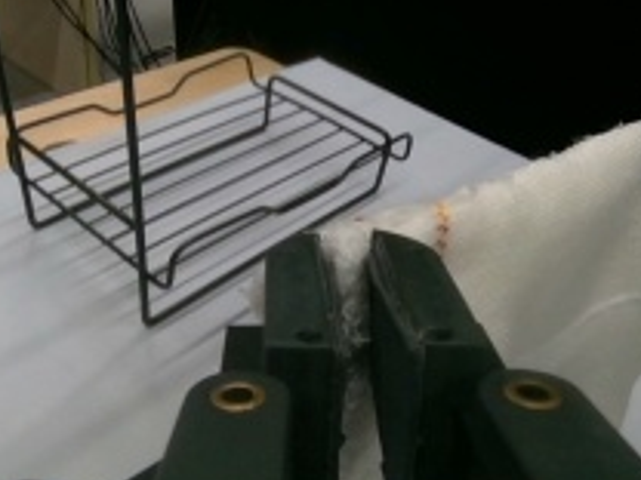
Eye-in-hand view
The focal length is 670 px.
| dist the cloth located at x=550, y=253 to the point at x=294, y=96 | 434 millimetres |
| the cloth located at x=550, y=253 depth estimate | 146 millimetres |
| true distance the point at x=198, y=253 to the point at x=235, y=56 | 320 millimetres |
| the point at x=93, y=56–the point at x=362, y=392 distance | 1696 millimetres |
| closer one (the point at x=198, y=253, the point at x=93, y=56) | the point at x=198, y=253 |
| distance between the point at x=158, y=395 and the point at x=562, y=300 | 201 millimetres |
